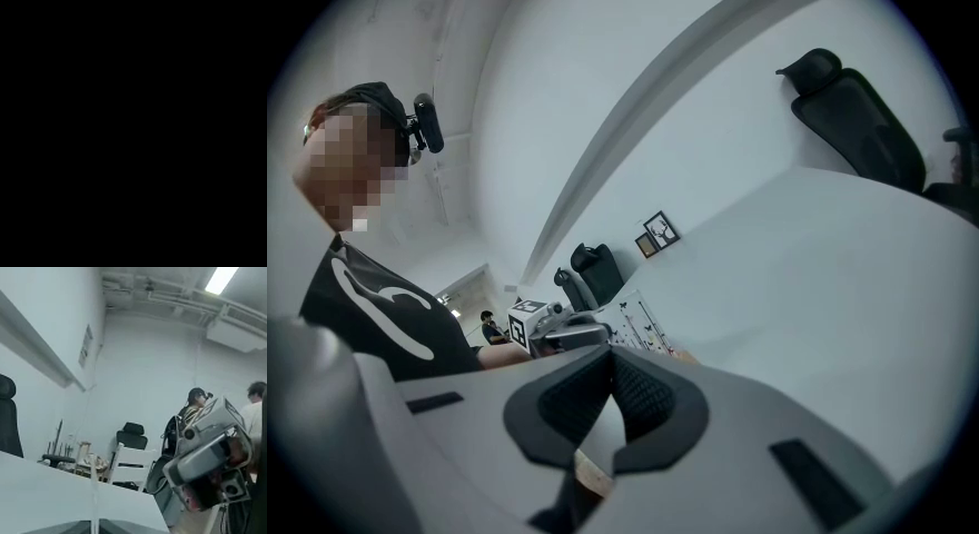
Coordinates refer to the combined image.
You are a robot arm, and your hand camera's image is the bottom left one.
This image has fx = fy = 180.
At what distance from the camera does point x=186, y=361 appear?
3.21 metres
How far does point x=132, y=320 lie from the point of view of this shot?
3.24 metres
Point x=192, y=288 farther than point x=80, y=467 by?
0.42 metres
